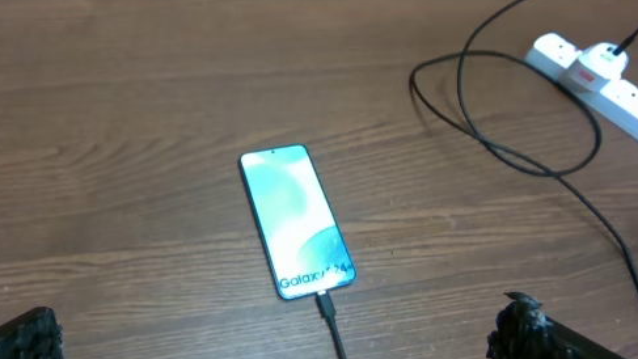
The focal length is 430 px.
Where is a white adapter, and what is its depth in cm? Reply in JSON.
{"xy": [586, 70], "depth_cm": 53.4}
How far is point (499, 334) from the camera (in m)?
0.093
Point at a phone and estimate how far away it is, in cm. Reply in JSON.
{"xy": [312, 266], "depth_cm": 39.1}
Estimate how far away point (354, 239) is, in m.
0.420
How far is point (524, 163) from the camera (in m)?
0.501
